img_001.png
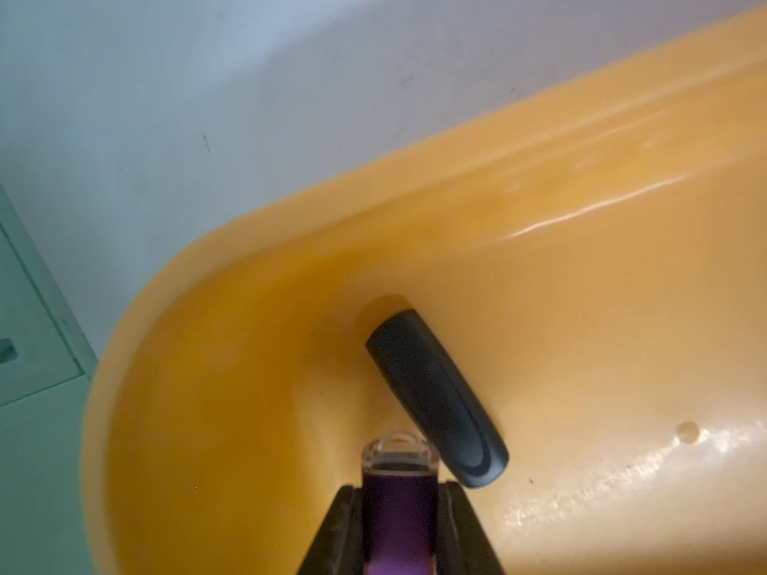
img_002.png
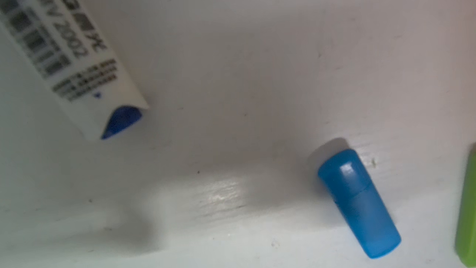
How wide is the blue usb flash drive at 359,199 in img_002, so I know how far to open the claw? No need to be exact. The span of the blue usb flash drive at 359,199 in img_002 from edge to edge is 16 mm.
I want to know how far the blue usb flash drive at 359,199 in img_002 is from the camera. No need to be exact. The depth at the blue usb flash drive at 359,199 in img_002 is 98 mm.
